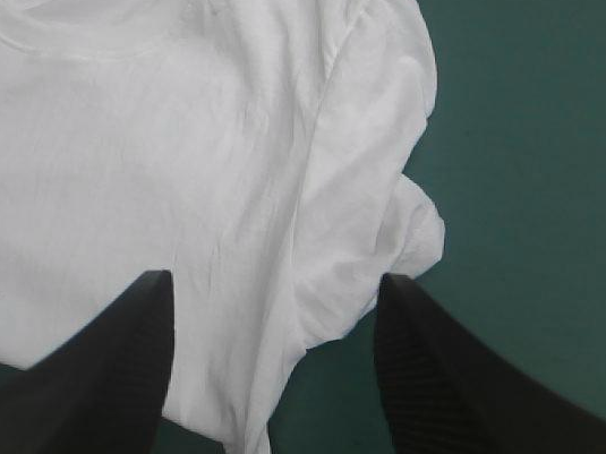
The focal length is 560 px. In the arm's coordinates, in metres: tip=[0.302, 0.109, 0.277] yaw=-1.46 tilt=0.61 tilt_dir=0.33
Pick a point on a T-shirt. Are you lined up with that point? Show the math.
T-shirt: at (193, 97)
Going straight down, the gripper lands at: (318, 303)
Gap right in the image ≈ -0.078 m
Gap up in the image ≈ 0.121 m
Image right, in the arm's axes = (cos(yaw), sin(yaw)) = (cos(-1.46), sin(-1.46)) = (0.111, -0.994)
Image up, in the arm's axes = (-sin(yaw), cos(yaw)) = (0.994, 0.111)
Move = gap right · image right + gap up · image up = -0.078 · (0.111, -0.994) + 0.121 · (0.994, 0.111) = (0.112, 0.091) m
Goal = tip + move = (0.302, 0.109) + (0.112, 0.091) = (0.414, 0.200) m
Length of the move = √(0.112² + 0.091²) = 0.144 m
Lined up (within 0.02 m)? 0.144 ≥ 0.02, so no
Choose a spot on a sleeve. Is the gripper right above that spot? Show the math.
Sleeve: at (366, 224)
Going straight down, the gripper lands at: (318, 303)
Gap right in the image ≈ 0.026 m
Gap up in the image ≈ 0.041 m
Image right, in the arm's axes = (cos(yaw), sin(yaw)) = (cos(-1.46), sin(-1.46)) = (0.111, -0.994)
Image up, in the arm's axes = (-sin(yaw), cos(yaw)) = (0.994, 0.111)
Move = gap right · image right + gap up · image up = 0.026 · (0.111, -0.994) + 0.041 · (0.994, 0.111) = (0.044, -0.021) m
Goal = tip + move = (0.302, 0.109) + (0.044, -0.021) = (0.346, 0.088) m
Length of the move = √(0.044² + (-0.021)²) = 0.049 m
Lined up (within 0.02 m)? 0.049 ≥ 0.02, so no
